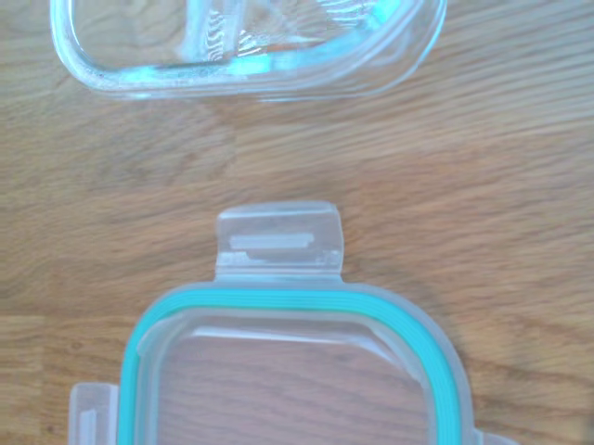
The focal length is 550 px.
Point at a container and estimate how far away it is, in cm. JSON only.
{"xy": [261, 32], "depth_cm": 20.9}
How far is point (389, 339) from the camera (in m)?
0.172
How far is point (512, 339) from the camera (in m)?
0.157
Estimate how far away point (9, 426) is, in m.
0.249
